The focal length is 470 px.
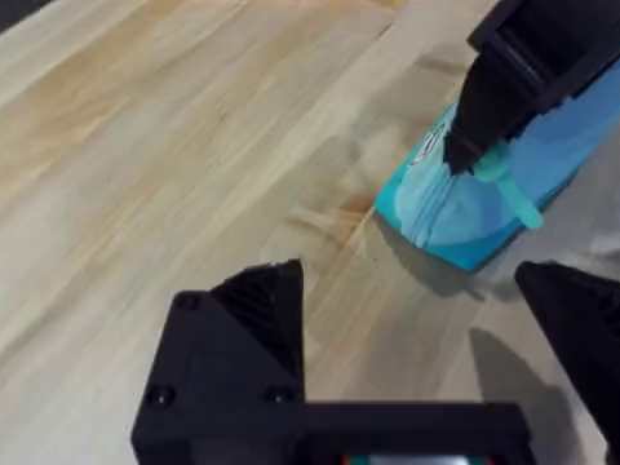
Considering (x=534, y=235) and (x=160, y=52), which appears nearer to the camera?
(x=534, y=235)

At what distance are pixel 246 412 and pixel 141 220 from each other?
0.804 ft

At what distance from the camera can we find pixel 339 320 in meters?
0.28

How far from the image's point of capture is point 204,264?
0.31 meters

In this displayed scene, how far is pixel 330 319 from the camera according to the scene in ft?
0.93

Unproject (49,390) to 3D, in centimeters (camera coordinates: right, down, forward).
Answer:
(-14.9, 9.0, 26.6)

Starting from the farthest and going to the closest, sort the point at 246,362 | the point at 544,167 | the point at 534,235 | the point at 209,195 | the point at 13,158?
1. the point at 13,158
2. the point at 209,195
3. the point at 534,235
4. the point at 544,167
5. the point at 246,362

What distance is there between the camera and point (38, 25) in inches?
18.20

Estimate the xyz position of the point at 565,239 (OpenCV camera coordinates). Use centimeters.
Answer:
(16.7, 0.5, 30.9)

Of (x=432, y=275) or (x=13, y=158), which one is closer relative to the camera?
(x=432, y=275)

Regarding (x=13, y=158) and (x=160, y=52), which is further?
(x=160, y=52)

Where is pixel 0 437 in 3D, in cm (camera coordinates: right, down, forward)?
(-16.9, 11.2, 25.3)

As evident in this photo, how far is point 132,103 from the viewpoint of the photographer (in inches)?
15.58

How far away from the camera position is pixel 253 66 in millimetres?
417

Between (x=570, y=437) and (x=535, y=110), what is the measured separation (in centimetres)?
17.9

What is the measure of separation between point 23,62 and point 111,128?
135 mm

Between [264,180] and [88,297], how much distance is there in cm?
14.2

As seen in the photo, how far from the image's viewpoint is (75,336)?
284mm

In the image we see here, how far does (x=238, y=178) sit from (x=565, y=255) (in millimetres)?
227

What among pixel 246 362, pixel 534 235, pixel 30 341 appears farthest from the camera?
pixel 534 235

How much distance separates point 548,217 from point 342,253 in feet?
0.47

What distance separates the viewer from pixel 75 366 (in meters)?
0.27

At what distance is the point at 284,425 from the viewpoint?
0.10 meters
